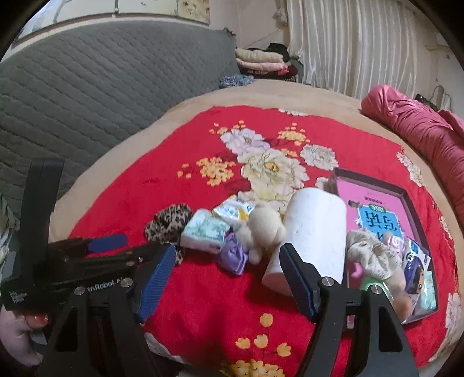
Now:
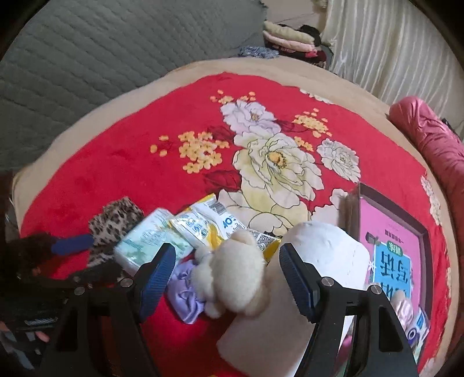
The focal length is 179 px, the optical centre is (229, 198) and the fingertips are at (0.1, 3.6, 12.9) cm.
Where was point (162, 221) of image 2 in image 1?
[205, 215]
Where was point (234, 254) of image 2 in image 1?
[260, 212]
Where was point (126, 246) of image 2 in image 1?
[189, 230]
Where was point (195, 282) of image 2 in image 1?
[240, 238]
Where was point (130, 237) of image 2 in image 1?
[189, 225]
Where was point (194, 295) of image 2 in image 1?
[241, 245]
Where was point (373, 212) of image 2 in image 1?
[352, 186]
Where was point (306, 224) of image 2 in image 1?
[297, 192]
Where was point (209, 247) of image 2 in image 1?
[242, 220]
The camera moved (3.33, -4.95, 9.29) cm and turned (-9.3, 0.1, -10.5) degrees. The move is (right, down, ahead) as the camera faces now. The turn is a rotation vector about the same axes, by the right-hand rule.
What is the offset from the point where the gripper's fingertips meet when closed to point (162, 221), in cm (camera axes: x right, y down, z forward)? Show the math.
Same point in image 1: (205, 215)
Lens distortion: too large to triangulate
Depth by eye ~ 17.0 cm
Right of the camera ~ -6.6 cm
Down from the camera ~ 2.4 cm
Offset = (right, down, depth) - fingertips = (-6.6, 2.4, 17.0) - (0.1, 3.6, 12.9) = (-6.7, -1.2, 4.1) cm
If I closed now, would that point be between the fingertips? no
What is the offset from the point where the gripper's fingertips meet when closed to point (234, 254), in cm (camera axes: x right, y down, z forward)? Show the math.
Same point in image 1: (260, 212)
Lens distortion: small
Without the rotation = (260, 212) rotated by (9.3, -0.1, 10.5) degrees = (259, 188)
Parallax in y = 188 - 254 = -66 px
Pixels from centre = 188 - 198 = -10 px
Depth = (focal length * move down - pixels from centre * move ahead) / parallax = (179 * (-4.95) - (-10) * 9.29) / (-66) = (-886.05 - (-92.9)) / (-66) = -793.15 / (-66) = 12.0 cm
Right of the camera ~ 0.4 cm
Down from the camera ~ 3.9 cm
Offset = (right, down, depth) - fingertips = (0.4, 3.9, 12.0) - (0.1, 3.6, 12.9) = (0.3, 0.3, -0.9) cm
If I closed now, would that point be between the fingertips? yes
